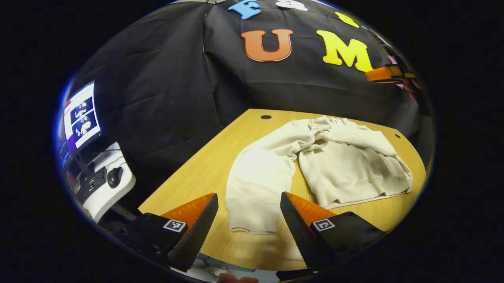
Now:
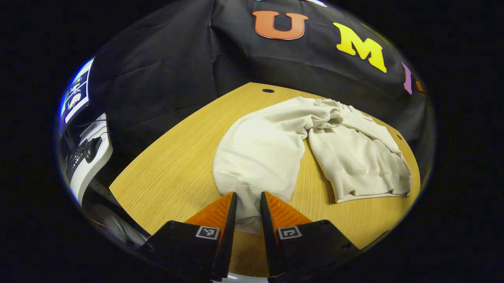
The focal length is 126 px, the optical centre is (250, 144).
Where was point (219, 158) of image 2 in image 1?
[229, 184]
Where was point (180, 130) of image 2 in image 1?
[195, 162]
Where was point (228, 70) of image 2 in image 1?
[228, 98]
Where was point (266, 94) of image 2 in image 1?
[264, 121]
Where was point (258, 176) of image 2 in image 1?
[258, 196]
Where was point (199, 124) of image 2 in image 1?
[210, 156]
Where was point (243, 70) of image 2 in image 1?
[242, 96]
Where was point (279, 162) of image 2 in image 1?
[276, 185]
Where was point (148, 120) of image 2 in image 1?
[159, 149]
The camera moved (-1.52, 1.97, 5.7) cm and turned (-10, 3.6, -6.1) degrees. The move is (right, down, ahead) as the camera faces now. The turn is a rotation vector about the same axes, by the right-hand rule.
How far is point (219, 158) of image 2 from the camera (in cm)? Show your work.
Same point in image 1: (229, 184)
Lens distortion: too large to triangulate
Depth ~ 18.4 cm
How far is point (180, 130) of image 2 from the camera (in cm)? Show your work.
Same point in image 1: (195, 162)
Lens distortion: too large to triangulate
Depth ~ 25.1 cm
